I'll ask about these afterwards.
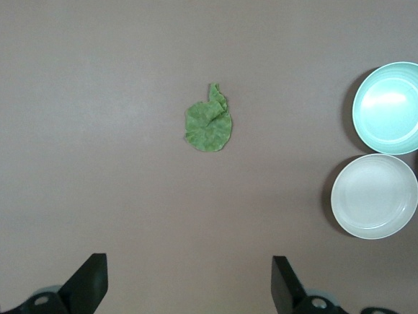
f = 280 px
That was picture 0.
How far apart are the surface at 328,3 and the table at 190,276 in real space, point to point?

About 0.694 metres, straight-line.

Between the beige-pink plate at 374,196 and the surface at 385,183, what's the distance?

It comes to 0.039 metres.

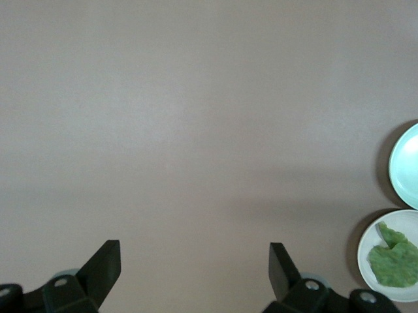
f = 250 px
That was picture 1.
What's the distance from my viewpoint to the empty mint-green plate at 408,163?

0.524 metres from the camera.

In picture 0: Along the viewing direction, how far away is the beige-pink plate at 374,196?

Approximately 0.641 metres.

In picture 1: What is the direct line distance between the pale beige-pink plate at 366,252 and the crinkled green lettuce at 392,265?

About 0.058 metres, straight-line.

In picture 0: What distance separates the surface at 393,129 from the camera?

Looks like 0.624 metres.

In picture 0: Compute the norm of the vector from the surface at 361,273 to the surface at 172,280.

It comes to 0.459 metres.

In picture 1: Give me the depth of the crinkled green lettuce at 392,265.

Close to 0.534 metres.

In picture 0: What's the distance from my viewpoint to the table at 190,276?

The depth is 0.670 metres.

